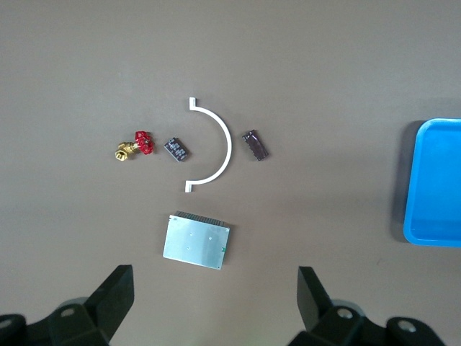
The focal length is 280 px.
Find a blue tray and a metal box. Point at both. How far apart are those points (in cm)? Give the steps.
Blue tray: at (433, 214), depth ~ 60.3 cm
Metal box: at (196, 241), depth ~ 59.7 cm
Gap across the image ~ 51.8 cm
Depth gap = 60.3 - 59.7 = 0.6 cm
Distance = sqrt(gap across the image**2 + depth gap**2) = sqrt(51.8**2 + 0.6**2) = 51.8 cm
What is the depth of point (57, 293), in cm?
67.2
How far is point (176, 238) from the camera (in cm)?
59.9
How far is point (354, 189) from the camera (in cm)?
60.4
